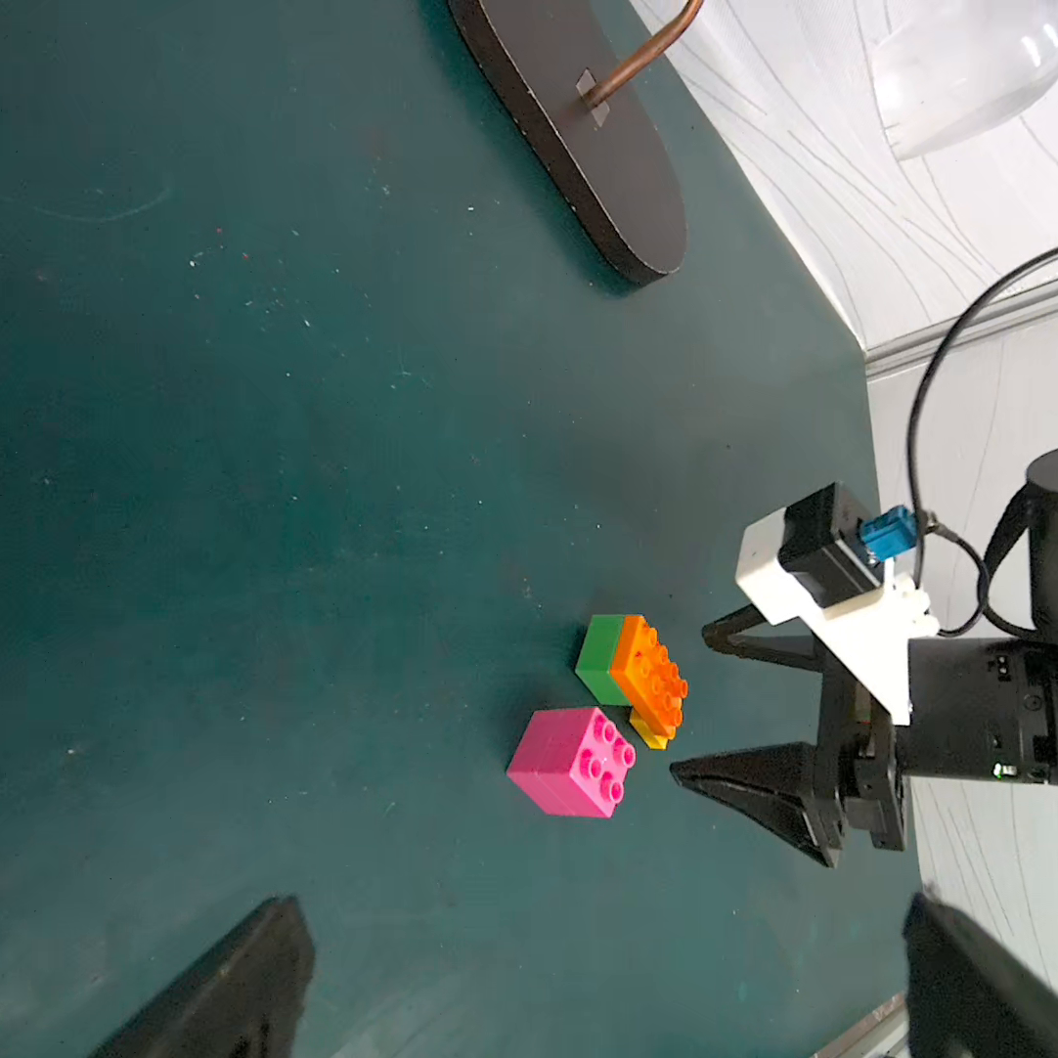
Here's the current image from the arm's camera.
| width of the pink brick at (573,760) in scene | 4.6 centimeters. |
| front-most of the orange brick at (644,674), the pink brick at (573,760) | The pink brick. |
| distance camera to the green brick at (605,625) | 32.3 centimeters. |
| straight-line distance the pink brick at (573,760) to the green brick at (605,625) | 7.8 centimeters. |
